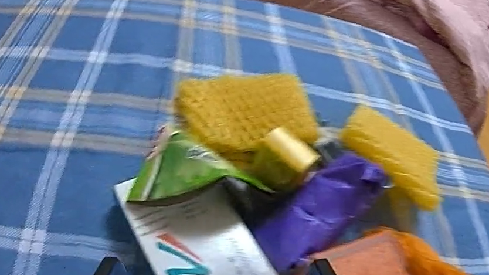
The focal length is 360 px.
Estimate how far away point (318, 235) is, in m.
0.17
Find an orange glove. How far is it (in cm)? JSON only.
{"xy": [430, 260], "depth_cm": 14.4}
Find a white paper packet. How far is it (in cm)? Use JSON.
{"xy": [207, 271], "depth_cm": 15.1}
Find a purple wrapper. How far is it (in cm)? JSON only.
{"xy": [319, 213], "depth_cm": 17.2}
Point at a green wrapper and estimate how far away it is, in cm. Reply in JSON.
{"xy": [178, 172], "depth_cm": 15.8}
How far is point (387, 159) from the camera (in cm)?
19.8
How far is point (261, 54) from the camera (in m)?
0.29
